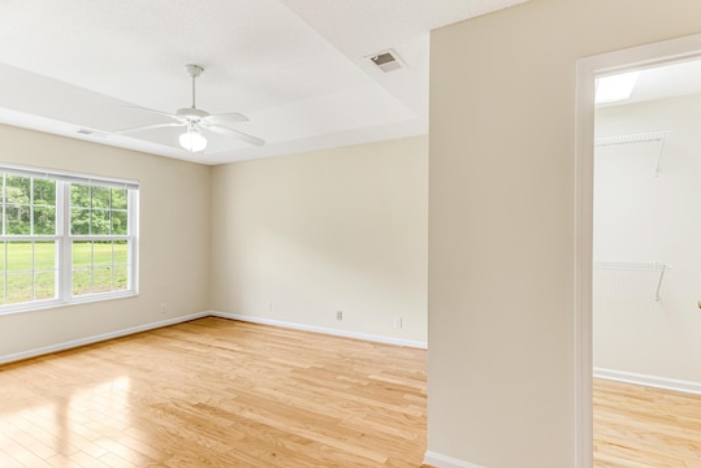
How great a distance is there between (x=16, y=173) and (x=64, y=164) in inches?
17.5

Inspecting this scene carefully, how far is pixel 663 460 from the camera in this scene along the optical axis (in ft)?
6.58

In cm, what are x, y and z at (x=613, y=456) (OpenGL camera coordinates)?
(154, -131, -206)

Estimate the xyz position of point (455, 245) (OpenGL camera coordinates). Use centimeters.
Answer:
(58, -6, -196)

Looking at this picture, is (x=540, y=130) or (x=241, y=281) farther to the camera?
(x=241, y=281)

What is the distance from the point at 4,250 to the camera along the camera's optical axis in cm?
387

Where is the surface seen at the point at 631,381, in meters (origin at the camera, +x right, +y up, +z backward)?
(2.44, -1.28, -3.04)

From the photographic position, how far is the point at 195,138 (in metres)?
2.97

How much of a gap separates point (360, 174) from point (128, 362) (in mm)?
3360

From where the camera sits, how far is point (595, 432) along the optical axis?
2.34m

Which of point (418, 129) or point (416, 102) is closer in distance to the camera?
point (416, 102)

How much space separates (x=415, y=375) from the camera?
336 centimetres

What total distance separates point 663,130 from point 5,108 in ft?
18.9

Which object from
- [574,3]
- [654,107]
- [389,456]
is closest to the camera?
[574,3]

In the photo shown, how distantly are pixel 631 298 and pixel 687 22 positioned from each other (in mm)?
2391

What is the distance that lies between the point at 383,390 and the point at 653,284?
8.16ft

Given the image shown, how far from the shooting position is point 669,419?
8.05 feet

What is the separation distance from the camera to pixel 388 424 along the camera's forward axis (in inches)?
97.7

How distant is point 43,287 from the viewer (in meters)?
4.15

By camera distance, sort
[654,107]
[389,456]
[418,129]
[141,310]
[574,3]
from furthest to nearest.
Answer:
[141,310], [418,129], [654,107], [389,456], [574,3]

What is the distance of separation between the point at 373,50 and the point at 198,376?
3.17 metres

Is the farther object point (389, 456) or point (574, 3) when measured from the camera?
point (389, 456)

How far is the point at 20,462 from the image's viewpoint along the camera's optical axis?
2.09m
